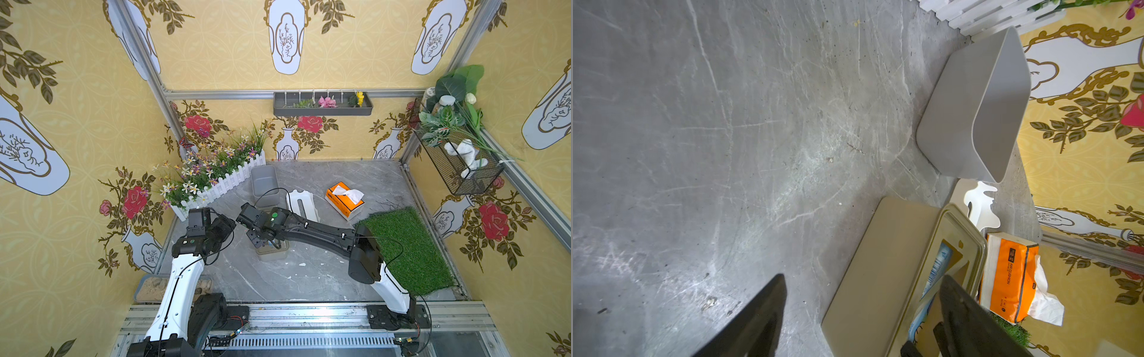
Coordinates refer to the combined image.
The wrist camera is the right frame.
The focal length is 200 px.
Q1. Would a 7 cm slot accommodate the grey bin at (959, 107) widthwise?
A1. No.

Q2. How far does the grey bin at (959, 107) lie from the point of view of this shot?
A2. Close to 25.5 cm.

